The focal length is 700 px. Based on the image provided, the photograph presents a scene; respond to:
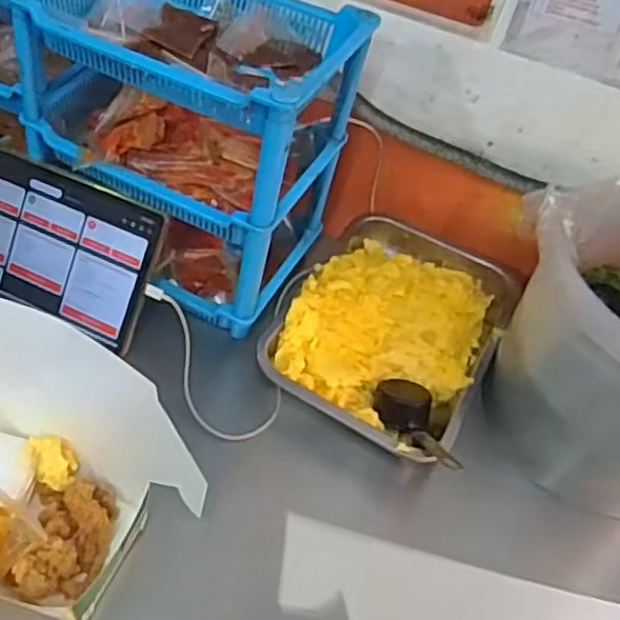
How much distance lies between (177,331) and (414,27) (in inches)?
16.54

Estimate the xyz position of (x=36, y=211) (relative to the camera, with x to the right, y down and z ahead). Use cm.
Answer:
(-30.0, -10.8, 72.1)

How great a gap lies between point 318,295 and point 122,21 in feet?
1.161

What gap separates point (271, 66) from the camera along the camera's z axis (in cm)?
67.0

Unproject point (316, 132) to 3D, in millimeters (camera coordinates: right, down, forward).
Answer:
(4, -196, 765)

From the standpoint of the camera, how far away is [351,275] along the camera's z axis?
806 mm

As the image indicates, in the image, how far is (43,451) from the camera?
1.970 ft

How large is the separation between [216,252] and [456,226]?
0.305m

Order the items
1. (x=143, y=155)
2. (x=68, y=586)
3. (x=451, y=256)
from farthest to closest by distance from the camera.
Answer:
(x=451, y=256) > (x=143, y=155) > (x=68, y=586)

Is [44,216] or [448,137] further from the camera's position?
[448,137]

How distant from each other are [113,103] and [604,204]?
0.503m

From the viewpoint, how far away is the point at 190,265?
0.829m

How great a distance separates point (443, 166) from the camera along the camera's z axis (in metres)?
0.888

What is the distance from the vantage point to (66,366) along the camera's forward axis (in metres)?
0.628

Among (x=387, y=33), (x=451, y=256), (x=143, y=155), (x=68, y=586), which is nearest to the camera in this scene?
(x=68, y=586)

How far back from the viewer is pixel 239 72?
2.192 ft

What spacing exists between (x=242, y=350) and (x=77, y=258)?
0.721 ft

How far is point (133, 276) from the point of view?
71.7 centimetres

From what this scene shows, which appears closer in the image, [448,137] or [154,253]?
[154,253]

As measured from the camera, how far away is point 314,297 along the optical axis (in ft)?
2.536

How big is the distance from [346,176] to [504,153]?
0.665ft

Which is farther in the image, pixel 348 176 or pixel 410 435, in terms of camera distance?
pixel 348 176

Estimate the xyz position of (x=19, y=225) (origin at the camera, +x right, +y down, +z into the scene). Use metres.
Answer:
(-0.323, -0.093, 0.729)
